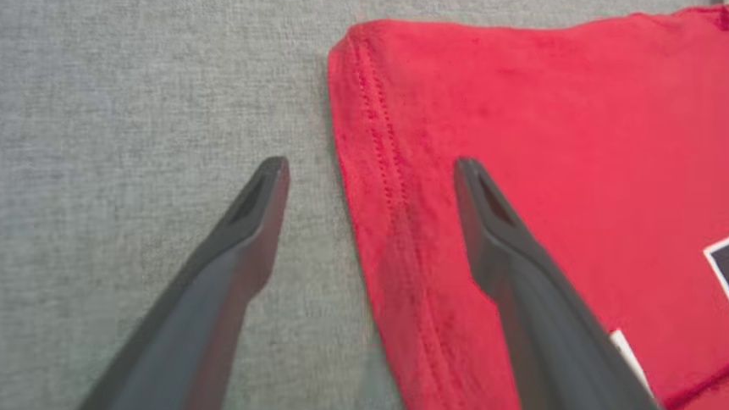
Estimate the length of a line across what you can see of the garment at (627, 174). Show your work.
Physical size ~ 15.7 cm
Edge pixels: (578, 26), (701, 395)
Apparent size = sqrt((701 - 578)**2 + (395 - 26)**2) = 389 px
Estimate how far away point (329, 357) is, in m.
0.12
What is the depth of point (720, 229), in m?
0.17
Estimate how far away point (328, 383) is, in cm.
11.5
